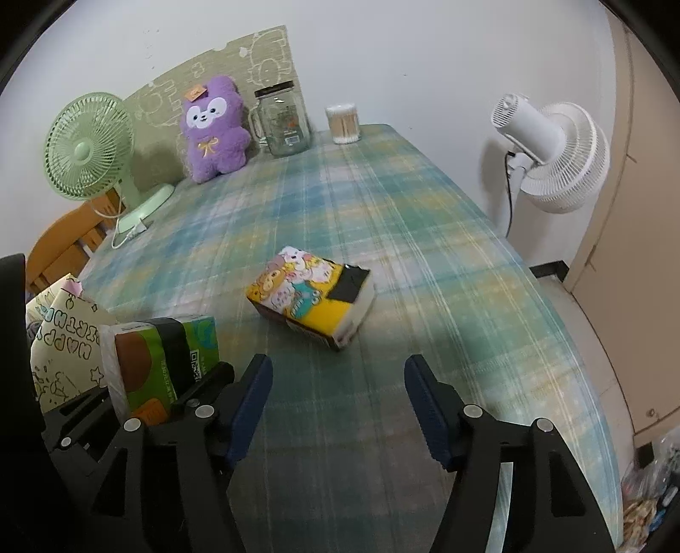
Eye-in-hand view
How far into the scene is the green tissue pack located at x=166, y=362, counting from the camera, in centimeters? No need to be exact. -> 10 cm
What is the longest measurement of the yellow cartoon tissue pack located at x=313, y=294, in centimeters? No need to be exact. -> 8 cm
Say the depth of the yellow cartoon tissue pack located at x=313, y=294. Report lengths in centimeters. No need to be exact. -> 16 cm
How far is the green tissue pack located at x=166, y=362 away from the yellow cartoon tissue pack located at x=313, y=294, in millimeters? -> 93 mm
